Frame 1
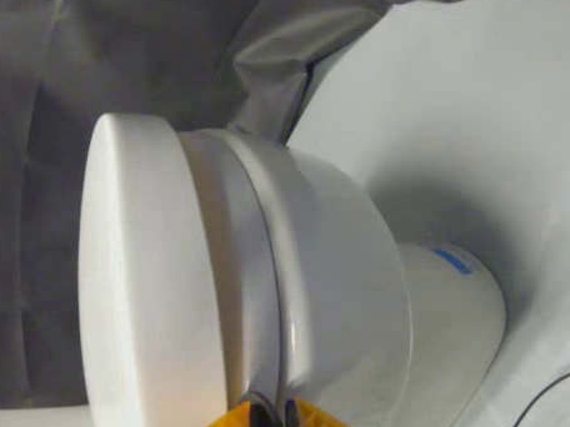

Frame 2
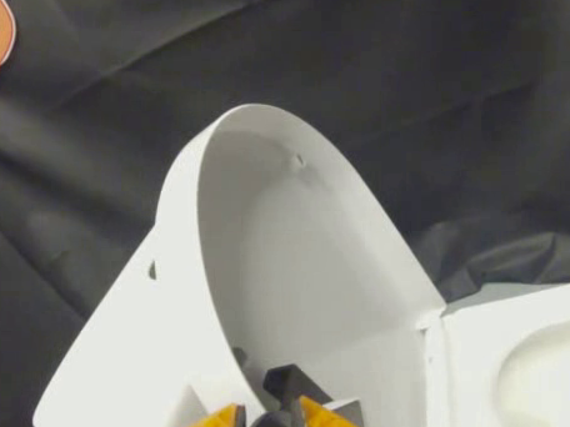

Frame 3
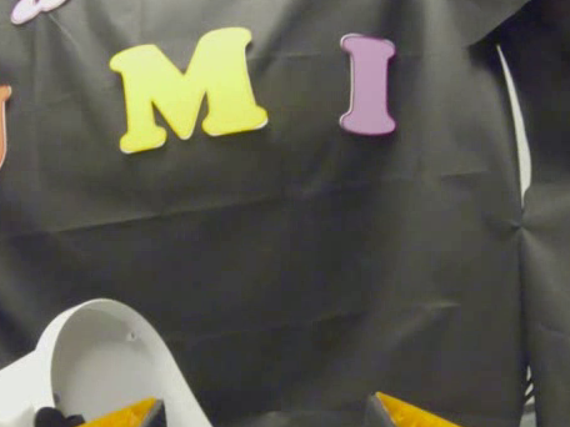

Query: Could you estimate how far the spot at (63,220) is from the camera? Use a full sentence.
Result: The distance from the camera to the spot at (63,220) comes out to 39.4in.
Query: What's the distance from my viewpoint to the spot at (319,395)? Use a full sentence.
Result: The spot at (319,395) sits 44.3in from the camera.
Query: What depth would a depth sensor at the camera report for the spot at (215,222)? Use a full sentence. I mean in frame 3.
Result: The z-distance from the camera to the spot at (215,222) is 40.6in.
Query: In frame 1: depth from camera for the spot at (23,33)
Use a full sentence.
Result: The spot at (23,33) has a depth from the camera of 24.3in.
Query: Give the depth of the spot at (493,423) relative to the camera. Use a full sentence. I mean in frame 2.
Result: The spot at (493,423) is at a depth of 13.0in.
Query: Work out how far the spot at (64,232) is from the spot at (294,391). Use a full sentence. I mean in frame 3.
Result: The spot at (64,232) and the spot at (294,391) sit about 34.0in from each other.
